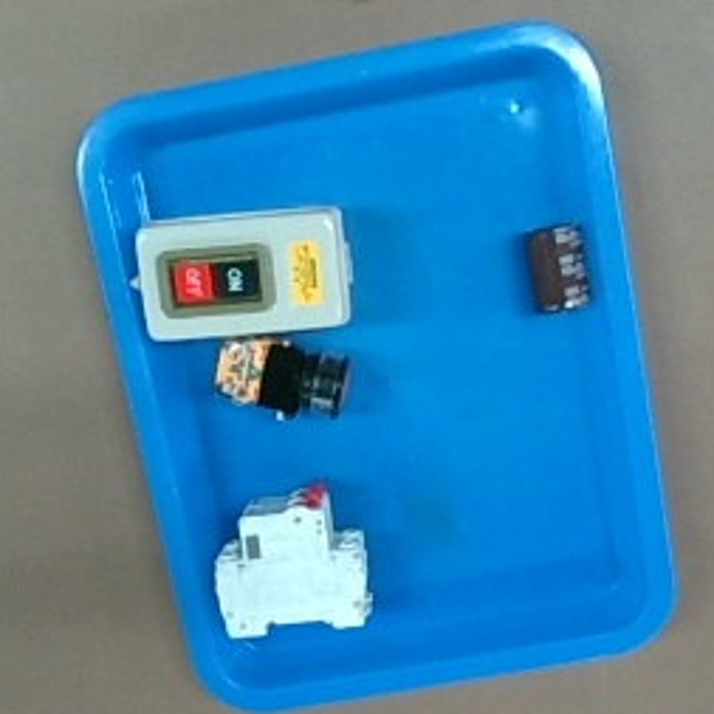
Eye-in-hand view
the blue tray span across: 26 cm
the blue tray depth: 60 cm
